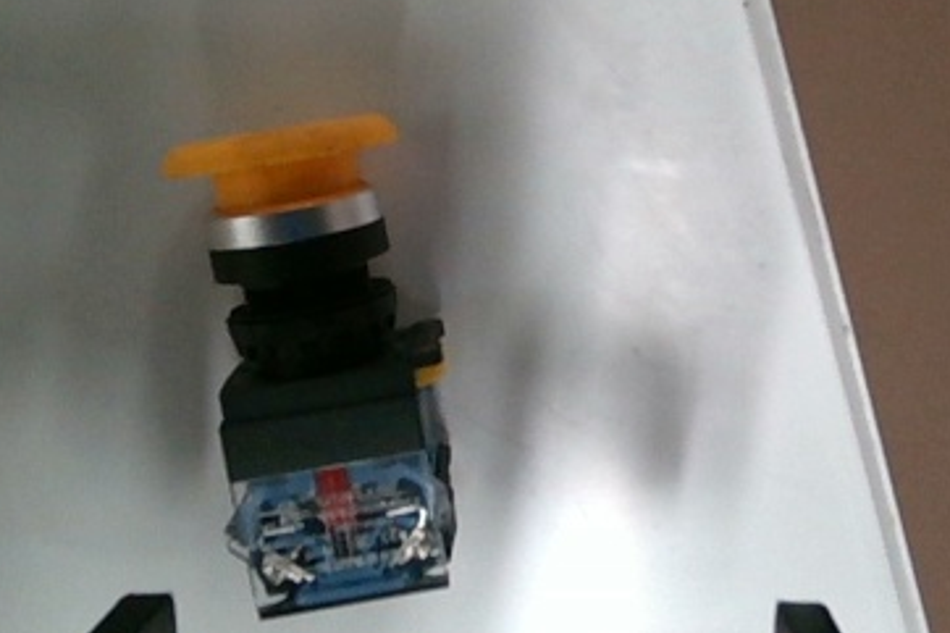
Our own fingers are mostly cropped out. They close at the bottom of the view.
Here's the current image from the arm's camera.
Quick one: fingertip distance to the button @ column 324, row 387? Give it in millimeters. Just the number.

47

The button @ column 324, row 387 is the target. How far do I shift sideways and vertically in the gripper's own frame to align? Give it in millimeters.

left 28; up 36

